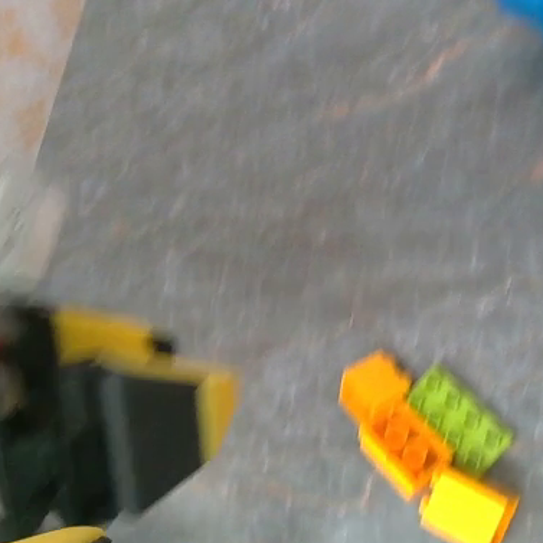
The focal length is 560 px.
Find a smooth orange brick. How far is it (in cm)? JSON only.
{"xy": [467, 512], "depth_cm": 29.6}
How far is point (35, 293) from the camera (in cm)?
56.7
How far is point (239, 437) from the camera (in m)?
0.415
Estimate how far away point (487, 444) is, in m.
0.316
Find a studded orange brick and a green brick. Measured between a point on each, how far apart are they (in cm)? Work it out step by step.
Studded orange brick: pixel (399, 442), depth ≈ 32.8 cm
Green brick: pixel (476, 435), depth ≈ 32.2 cm
Gap in the image plane ≈ 4.3 cm
Depth gap = 32.8 - 32.2 = 0.6 cm
Distance = sqrt(gap in the image plane^2 + depth gap^2) = sqrt(4.3^2 + 0.6^2) = 4.3 cm
